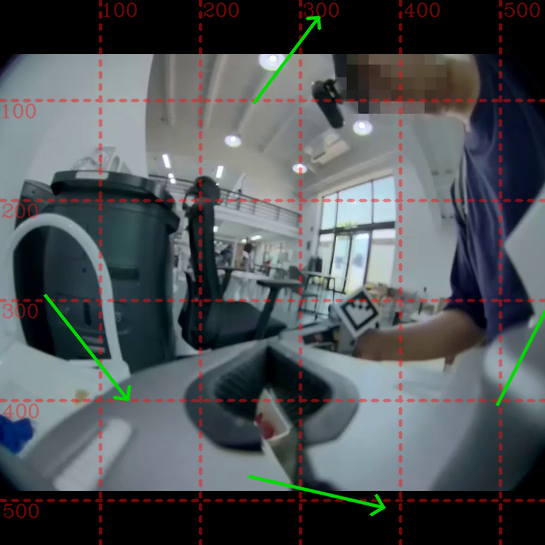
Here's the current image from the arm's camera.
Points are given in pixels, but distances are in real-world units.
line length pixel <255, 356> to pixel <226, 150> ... 6.42 meters
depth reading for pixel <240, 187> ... 5.11 meters
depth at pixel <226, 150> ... 4.27 meters
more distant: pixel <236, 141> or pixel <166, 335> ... pixel <236, 141>
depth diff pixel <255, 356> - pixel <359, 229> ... -4.35 meters
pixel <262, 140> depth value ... 4.23 meters
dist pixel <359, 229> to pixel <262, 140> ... 4.75 meters
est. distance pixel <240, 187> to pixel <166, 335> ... 5.89 meters
